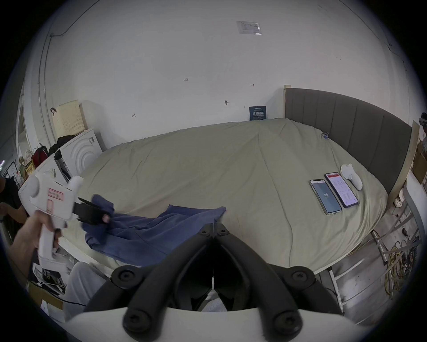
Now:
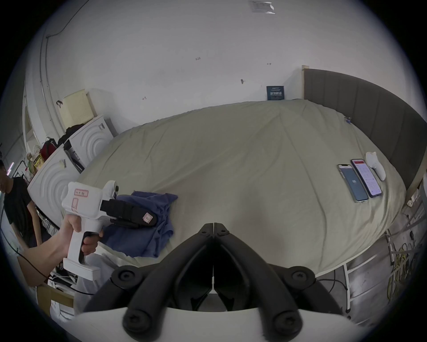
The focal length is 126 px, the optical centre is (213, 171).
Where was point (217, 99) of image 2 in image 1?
[202, 120]
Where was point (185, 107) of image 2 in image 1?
[171, 127]
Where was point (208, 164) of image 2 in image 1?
[187, 184]
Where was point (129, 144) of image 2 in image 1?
[117, 161]
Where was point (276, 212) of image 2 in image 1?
[244, 226]
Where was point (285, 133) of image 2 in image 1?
[260, 153]
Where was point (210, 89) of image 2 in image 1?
[195, 109]
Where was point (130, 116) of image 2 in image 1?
[119, 132]
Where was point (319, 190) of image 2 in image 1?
[287, 205]
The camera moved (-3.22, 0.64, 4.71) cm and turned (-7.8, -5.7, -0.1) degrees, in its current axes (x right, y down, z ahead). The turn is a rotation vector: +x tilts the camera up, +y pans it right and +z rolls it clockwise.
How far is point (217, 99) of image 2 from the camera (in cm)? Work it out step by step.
Match in image 1: (202, 120)
Lens distortion: too large to triangulate
Depth by eye ≈ 106.2 cm
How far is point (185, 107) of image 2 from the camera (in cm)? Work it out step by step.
Match in image 1: (171, 127)
Lens distortion: too large to triangulate
Depth by eye ≈ 112.8 cm
